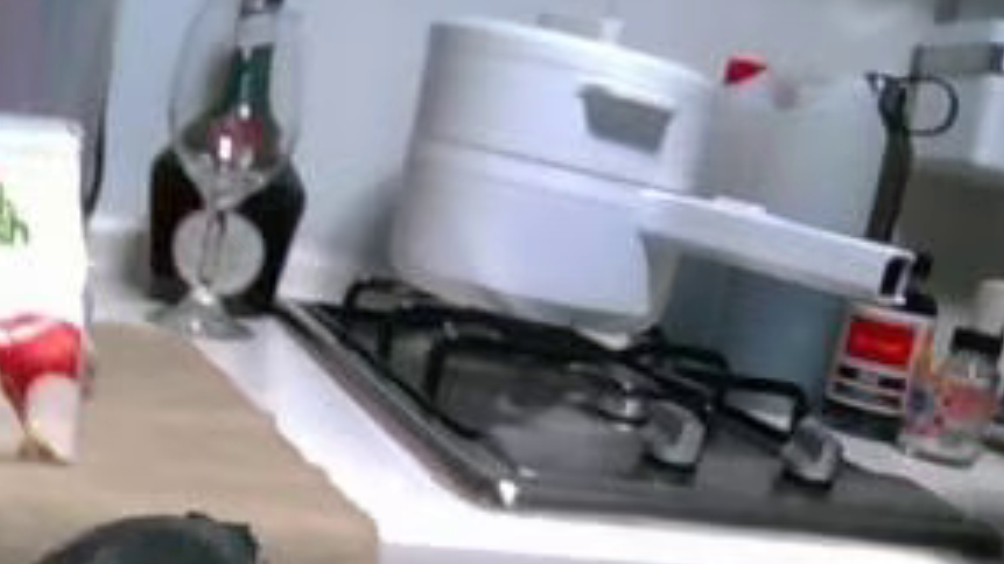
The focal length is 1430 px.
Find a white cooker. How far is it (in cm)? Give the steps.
Position in the image: (554, 204)
Edge pixels: (636, 327), (685, 69)
Apparent size = sqrt((685 - 636)^2 + (327 - 69)^2) = 263 px
Actual size ≈ 15.9 cm
Distance from the camera = focal length * actual size / apparent size = 1430 * 15.9 / 263 = 86.5 cm
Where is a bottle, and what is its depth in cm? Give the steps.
Position in the image: (960, 383)
Edge pixels: (913, 381), (996, 409)
Apparent size = sqrt((996 - 913)^2 + (409 - 381)^2) = 88 px
Actual size ≈ 6.1 cm
Distance from the camera = focal length * actual size / apparent size = 1430 * 6.1 / 88 = 99.1 cm
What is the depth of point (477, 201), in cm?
85.4
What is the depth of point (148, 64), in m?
0.966
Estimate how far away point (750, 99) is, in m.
1.043
